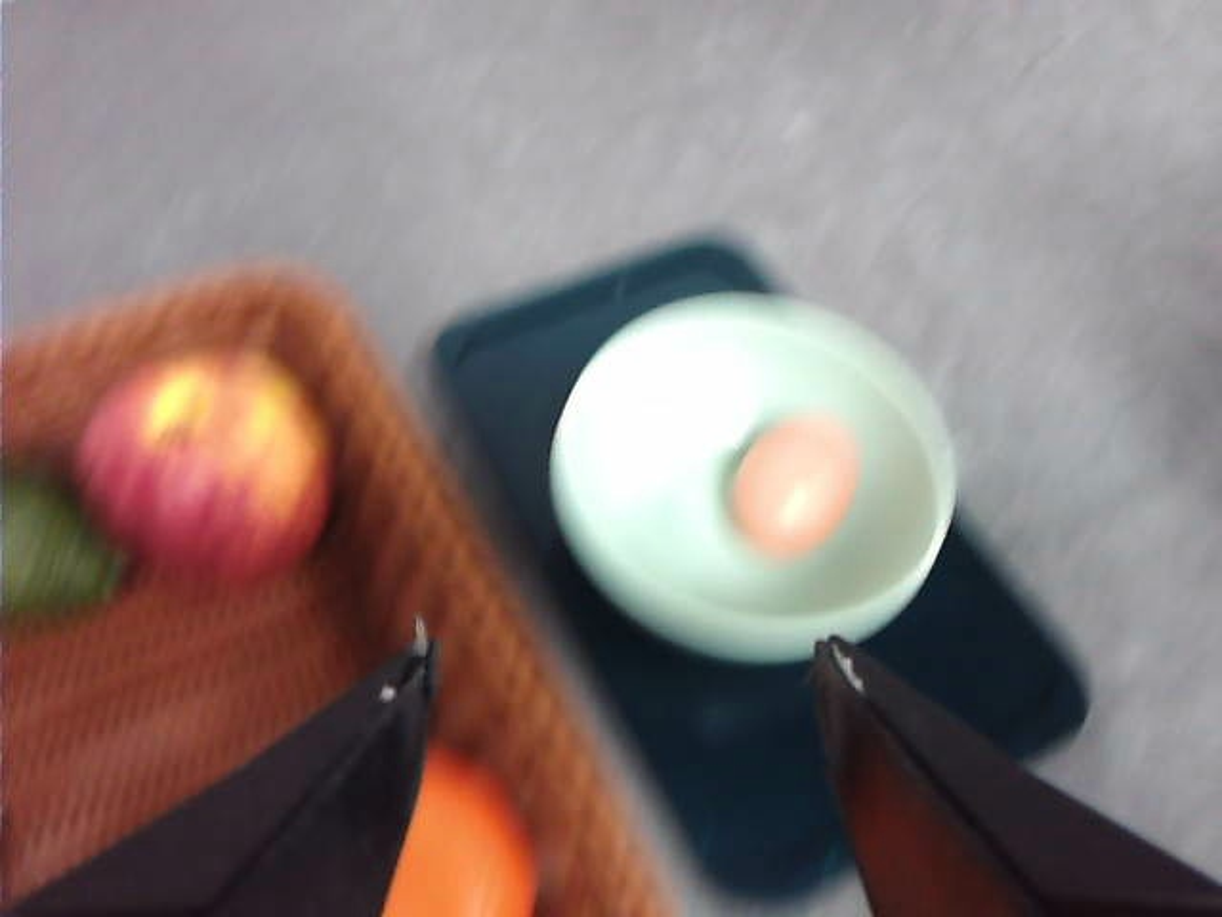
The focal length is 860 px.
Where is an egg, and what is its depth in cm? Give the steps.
Location: (795, 478)
Edges: (758, 548), (832, 419)
Span in pixels = √((832 - 758)² + (548 - 419)²) = 149 px
Actual span ≈ 6.1 cm
Distance = focal length × actual span / span in pixels = 860 × 6.1 / 149 = 35.2 cm
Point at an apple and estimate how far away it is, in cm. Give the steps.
Location: (205, 449)
Edges: (202, 352), (202, 574)
Span in pixels = 574 - 352 = 222 px
Actual span ≈ 7.3 cm
Distance = focal length × actual span / span in pixels = 860 × 7.3 / 222 = 28.3 cm
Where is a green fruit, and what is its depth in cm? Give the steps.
Location: (62, 564)
Edges: (61, 488), (61, 608)
Span in pixels = 608 - 488 = 120 px
Actual span ≈ 3.9 cm
Distance = focal length × actual span / span in pixels = 860 × 3.9 / 120 = 27.9 cm
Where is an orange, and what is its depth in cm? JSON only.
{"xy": [468, 858], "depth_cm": 22.2}
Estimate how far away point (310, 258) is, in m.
0.40
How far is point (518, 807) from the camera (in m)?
0.25
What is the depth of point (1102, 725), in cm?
32.5
